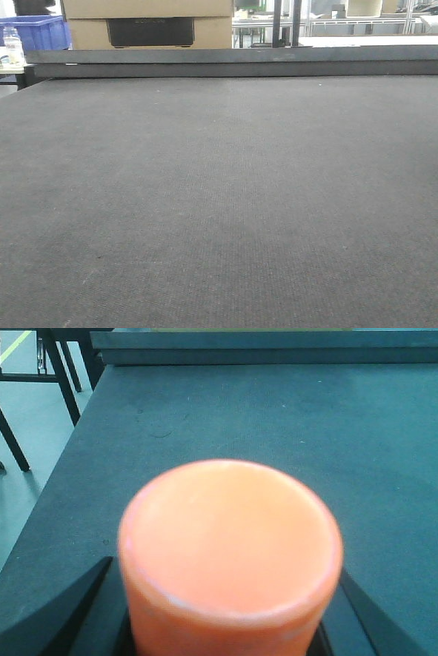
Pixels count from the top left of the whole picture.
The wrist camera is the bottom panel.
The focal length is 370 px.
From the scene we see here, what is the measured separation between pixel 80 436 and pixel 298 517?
2.145ft

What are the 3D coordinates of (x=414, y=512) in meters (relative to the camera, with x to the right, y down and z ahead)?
(0.272, 0.029, 0.527)

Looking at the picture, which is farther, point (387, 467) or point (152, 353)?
point (152, 353)

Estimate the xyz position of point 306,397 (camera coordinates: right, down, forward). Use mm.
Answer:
(173, -189, 729)

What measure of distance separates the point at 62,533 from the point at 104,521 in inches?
2.26

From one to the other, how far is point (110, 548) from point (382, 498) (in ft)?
1.286

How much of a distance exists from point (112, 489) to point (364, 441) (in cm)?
42.6

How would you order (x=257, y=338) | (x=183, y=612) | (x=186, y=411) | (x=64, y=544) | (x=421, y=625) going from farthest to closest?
(x=257, y=338), (x=186, y=411), (x=64, y=544), (x=421, y=625), (x=183, y=612)

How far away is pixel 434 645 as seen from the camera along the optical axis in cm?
40.4

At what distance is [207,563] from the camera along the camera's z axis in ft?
0.247

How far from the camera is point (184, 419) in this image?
0.690 metres

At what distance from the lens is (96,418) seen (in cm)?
70.5

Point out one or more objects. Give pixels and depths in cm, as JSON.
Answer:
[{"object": "cylindrical capacitor", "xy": [229, 536], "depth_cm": 8.1}, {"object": "dark felt table", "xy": [281, 424], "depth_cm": 67.1}]

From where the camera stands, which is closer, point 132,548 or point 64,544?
point 132,548

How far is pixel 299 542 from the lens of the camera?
8.0cm

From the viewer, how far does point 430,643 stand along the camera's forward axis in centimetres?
40.6

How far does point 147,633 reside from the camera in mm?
79

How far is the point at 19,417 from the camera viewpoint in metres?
1.981
